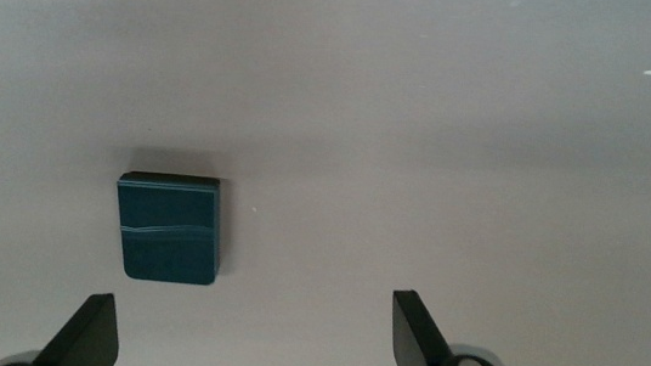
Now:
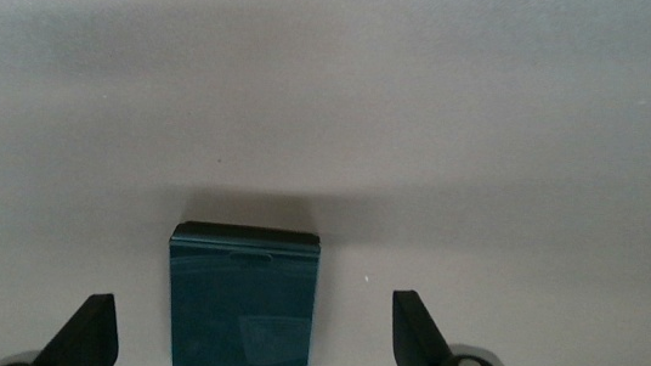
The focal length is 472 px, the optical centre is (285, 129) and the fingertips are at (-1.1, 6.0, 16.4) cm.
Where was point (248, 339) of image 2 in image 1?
[173, 250]
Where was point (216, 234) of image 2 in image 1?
[155, 178]
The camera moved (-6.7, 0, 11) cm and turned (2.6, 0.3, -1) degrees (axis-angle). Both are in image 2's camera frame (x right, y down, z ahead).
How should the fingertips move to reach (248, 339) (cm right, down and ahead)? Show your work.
Match in image 1: (173, 250)
Lens distortion: small
Corrected for the turn = (173, 250) rotated by (-2.6, -0.3, 1) degrees = (167, 271)
Disparity in x = 167 − 248 = -81 px
Pixels from centre = 167 − 285 = -118 px
Depth = (focal length × move right − pixels from centre × move ahead) / disparity = (472 × (-6.7) − (-118) × 11) / (-81) = (-3162.4 − (-1298)) / (-81) = -1864.4 / (-81) = 23.0 cm
Right of the camera = (x − centre x) × depth / focal length = (248 − 285) × 23.0 / 472 = -1.8 cm
Down from the camera = (y − centre y) × depth / focal length = (339 − 129) × 23.0 / 472 = 10.2 cm
Offset = (right, down, depth) − fingertips = (-1.8, 10.2, 23.0) − (-1.1, 6.0, 16.4) = (-0.7, 4.2, 6.6) cm
Would the fingertips close on that exact spot? no
